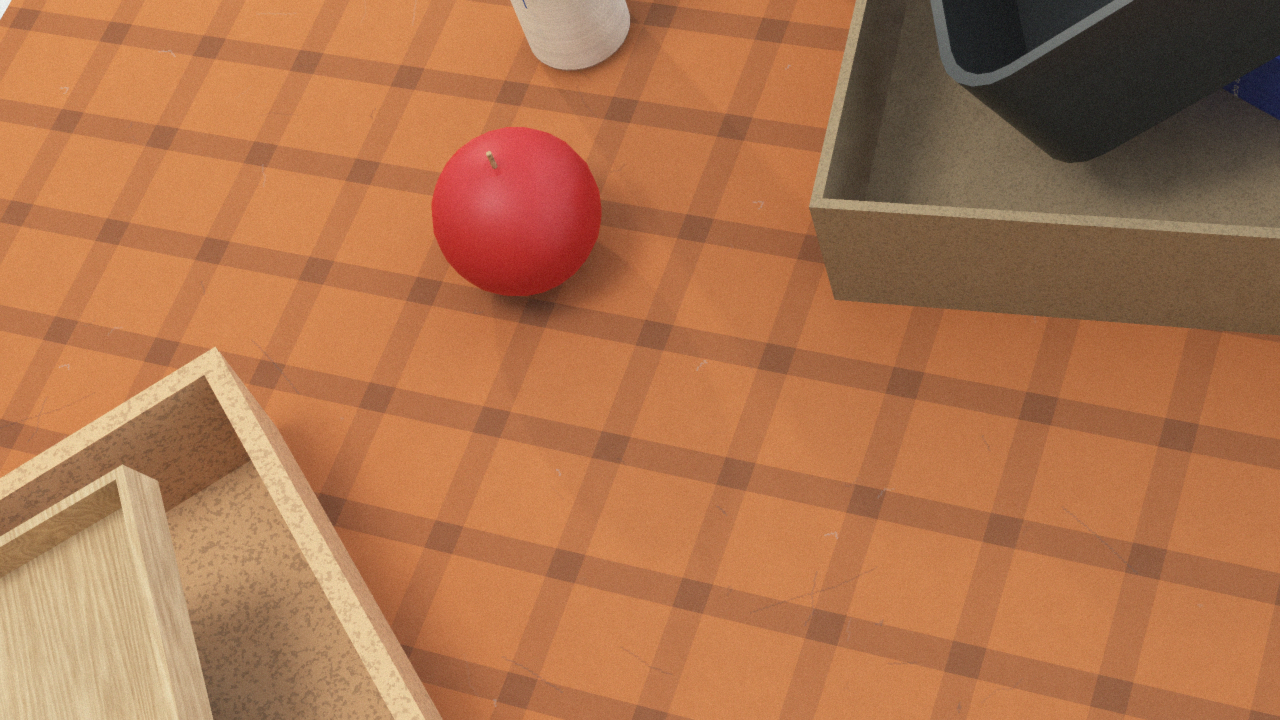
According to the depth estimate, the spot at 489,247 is 38.0 inches from the camera.
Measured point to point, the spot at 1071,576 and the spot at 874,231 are 6.6 inches apart.
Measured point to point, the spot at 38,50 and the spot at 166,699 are 19.2 inches apart.
